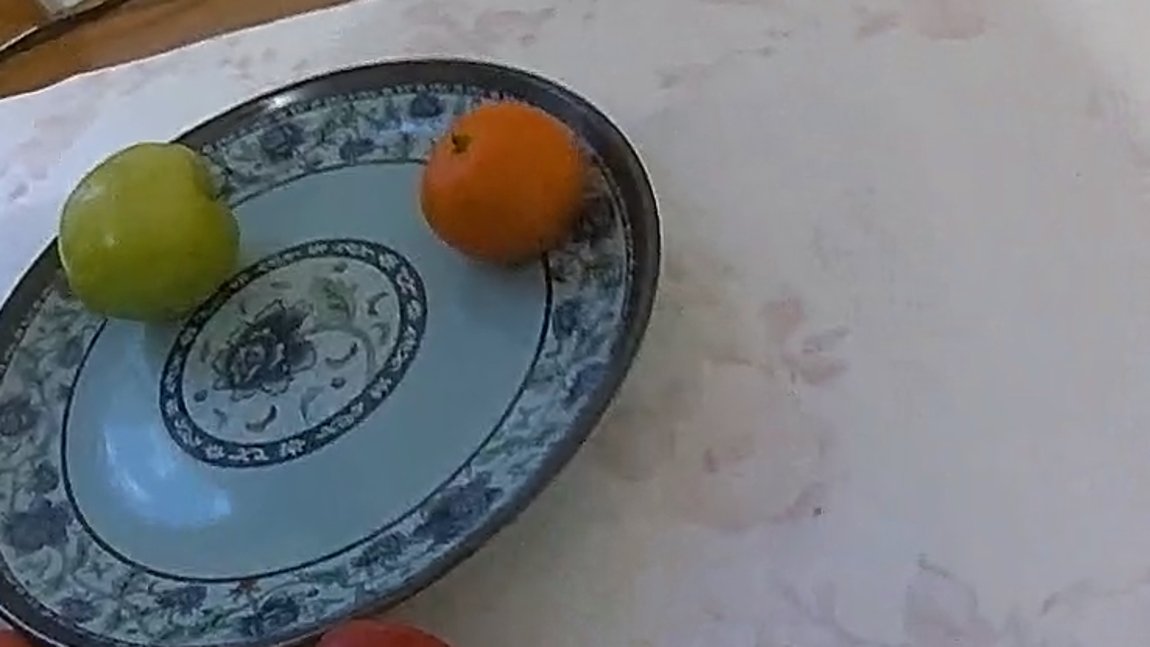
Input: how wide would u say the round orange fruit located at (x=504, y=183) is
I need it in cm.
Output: 3.3 cm
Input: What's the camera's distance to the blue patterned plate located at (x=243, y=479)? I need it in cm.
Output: 20.1 cm
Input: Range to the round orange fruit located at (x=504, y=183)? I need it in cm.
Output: 18.9 cm
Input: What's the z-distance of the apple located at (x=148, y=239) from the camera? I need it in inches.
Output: 8.5 in
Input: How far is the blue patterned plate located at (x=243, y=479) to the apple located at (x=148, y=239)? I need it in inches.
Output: 2.5 in
